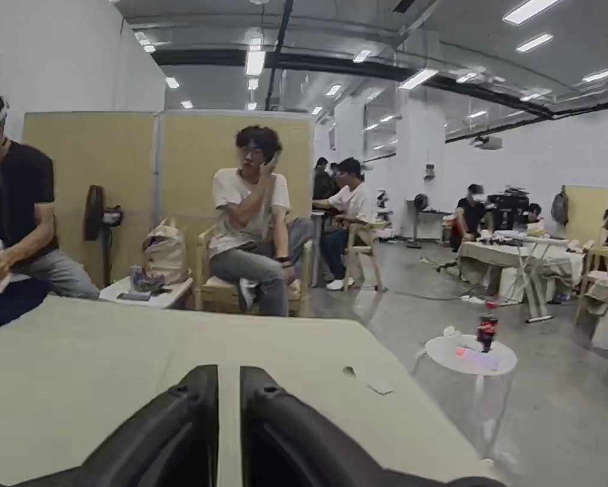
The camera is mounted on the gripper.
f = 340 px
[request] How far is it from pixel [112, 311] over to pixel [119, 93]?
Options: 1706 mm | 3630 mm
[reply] 3630 mm
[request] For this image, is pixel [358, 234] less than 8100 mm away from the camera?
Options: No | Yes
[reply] Yes
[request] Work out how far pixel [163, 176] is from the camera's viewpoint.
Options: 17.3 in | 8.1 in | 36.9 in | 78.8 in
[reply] 78.8 in
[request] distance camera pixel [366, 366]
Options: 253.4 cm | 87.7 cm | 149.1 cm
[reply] 87.7 cm
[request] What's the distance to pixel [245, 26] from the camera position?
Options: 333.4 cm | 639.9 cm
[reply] 639.9 cm
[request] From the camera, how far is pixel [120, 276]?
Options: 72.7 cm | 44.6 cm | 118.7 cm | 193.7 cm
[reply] 193.7 cm
